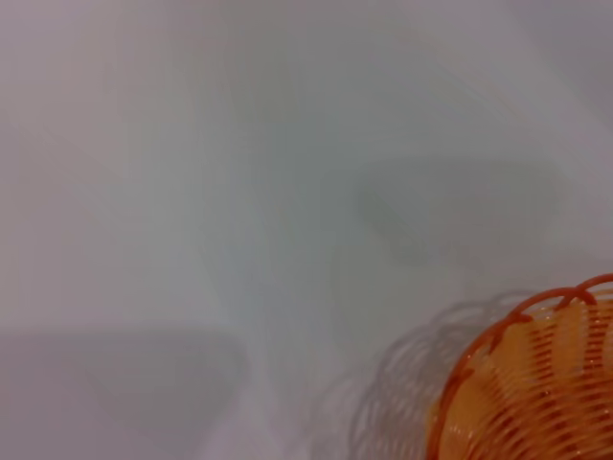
How far into the scene is pixel [175, 240], counting from the camera?
A) 167 millimeters
B) 356 millimeters
C) 520 millimeters
D) 244 millimeters
-> D)
Pixel [313, 30] to pixel [270, 119], how far?
A) 66 millimeters
B) 14 millimeters
C) 24 millimeters
D) 40 millimeters
-> A)
Say which is more distant from the camera: pixel [235, 149] or pixel [579, 115].
A) pixel [235, 149]
B) pixel [579, 115]
-> B)
closer one? pixel [16, 334] / pixel [304, 117]
A) pixel [304, 117]
B) pixel [16, 334]
-> B)
Pixel [579, 115] is how far from pixel [235, 149]?
A) 129 millimeters
B) 312 millimeters
C) 200 millimeters
D) 83 millimeters
-> C)
Could you estimate how far pixel [270, 119] is from the camera?
A) 171 millimeters
B) 282 millimeters
-> B)
I want to know how far pixel [313, 30] is from the camera.
A) 493 millimeters
B) 315 millimeters
-> B)
